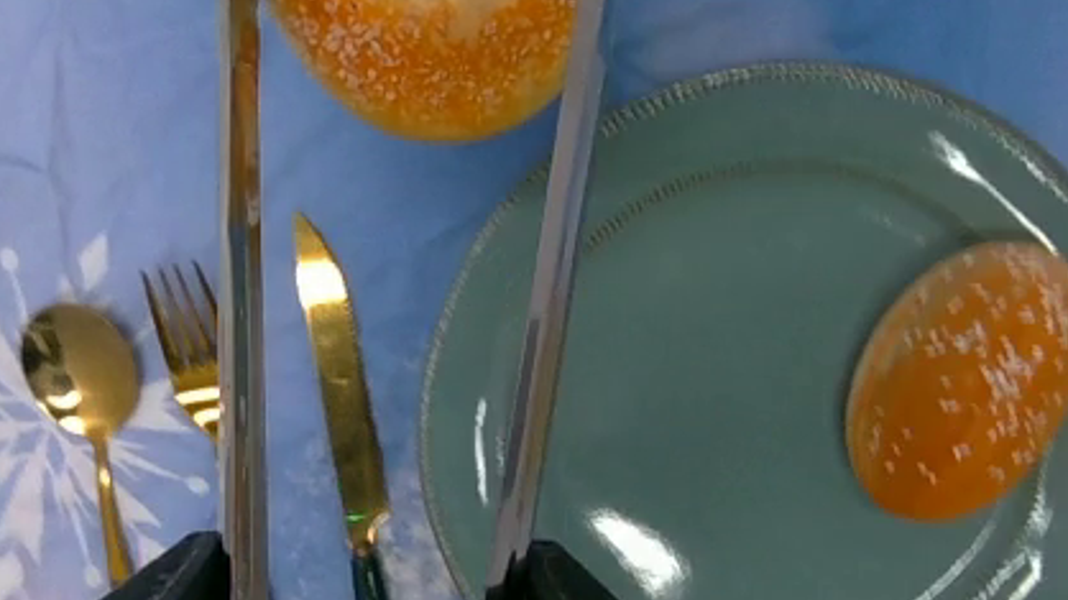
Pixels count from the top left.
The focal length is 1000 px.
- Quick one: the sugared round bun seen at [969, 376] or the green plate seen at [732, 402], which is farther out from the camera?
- The green plate
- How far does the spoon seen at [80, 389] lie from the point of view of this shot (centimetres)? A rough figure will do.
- 33 centimetres
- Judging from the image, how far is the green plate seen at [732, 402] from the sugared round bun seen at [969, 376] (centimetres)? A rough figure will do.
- 7 centimetres
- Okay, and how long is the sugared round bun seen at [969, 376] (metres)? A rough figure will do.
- 0.08 metres
